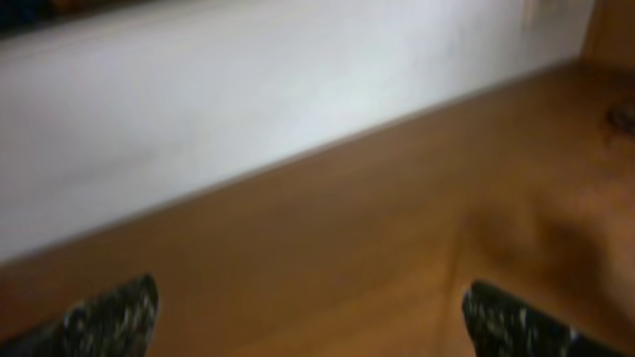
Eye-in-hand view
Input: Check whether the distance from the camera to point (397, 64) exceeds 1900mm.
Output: no
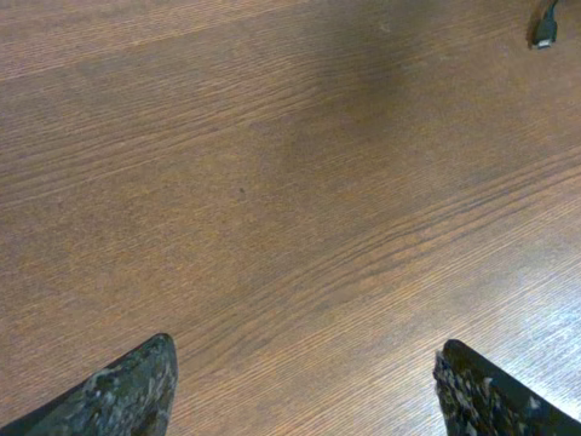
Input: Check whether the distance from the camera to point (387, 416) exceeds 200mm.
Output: yes
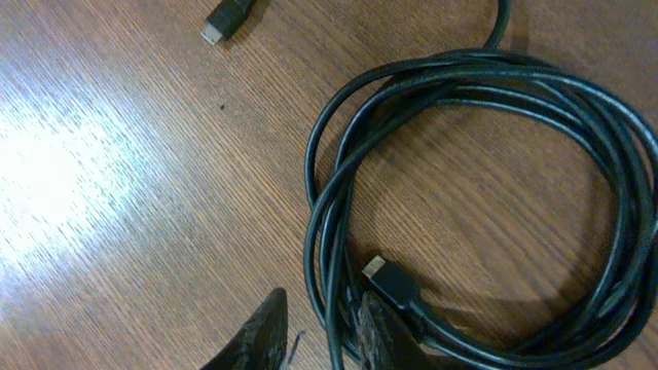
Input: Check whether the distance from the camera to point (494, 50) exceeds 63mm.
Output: yes
